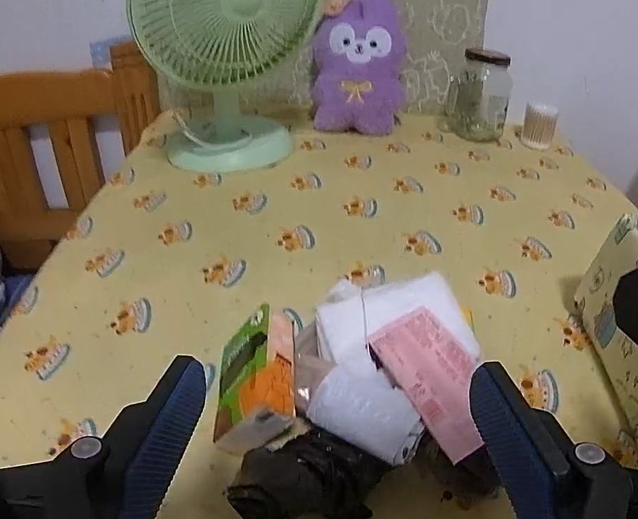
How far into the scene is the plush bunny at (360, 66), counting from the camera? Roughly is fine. 56 cm
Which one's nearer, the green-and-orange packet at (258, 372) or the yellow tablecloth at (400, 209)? the green-and-orange packet
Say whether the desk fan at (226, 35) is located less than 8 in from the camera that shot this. no
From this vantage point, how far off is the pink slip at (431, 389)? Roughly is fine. 20 cm
